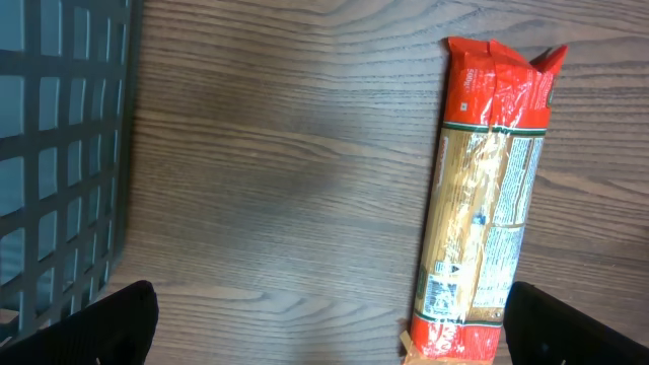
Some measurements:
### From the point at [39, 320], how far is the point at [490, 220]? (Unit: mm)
Best guess: 319 mm.

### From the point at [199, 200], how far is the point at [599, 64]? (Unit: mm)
Best guess: 366 mm.

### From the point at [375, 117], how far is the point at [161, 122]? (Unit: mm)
Best guess: 184 mm.

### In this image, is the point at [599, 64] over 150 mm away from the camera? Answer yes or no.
yes

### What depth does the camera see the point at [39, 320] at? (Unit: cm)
About 18.7 cm from the camera.

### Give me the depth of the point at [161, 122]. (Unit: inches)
11.1 in from the camera.

